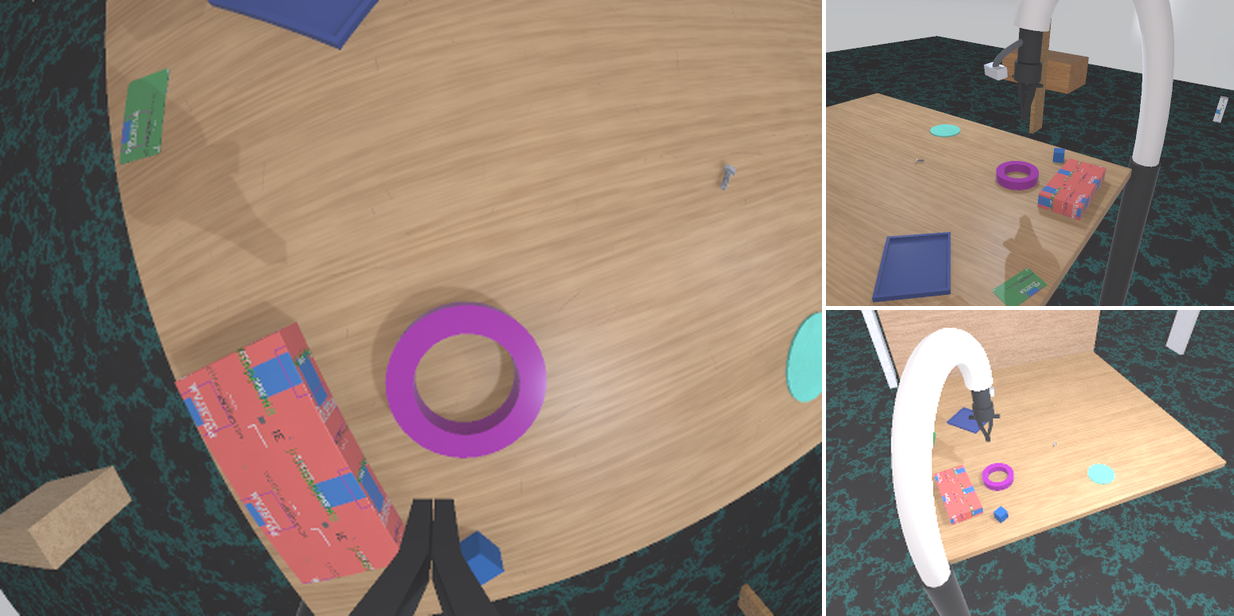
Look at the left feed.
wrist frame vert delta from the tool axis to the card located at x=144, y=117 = Up by 0.23 meters.
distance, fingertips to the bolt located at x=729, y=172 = 0.35 meters.
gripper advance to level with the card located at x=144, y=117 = 0.17 meters.
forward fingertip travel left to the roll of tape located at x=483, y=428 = 0.16 meters.
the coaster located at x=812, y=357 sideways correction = Right by 0.39 meters.
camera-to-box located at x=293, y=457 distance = 0.27 meters.
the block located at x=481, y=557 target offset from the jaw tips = Right by 0.03 meters; down by 0.16 meters; forward by 0.15 meters.
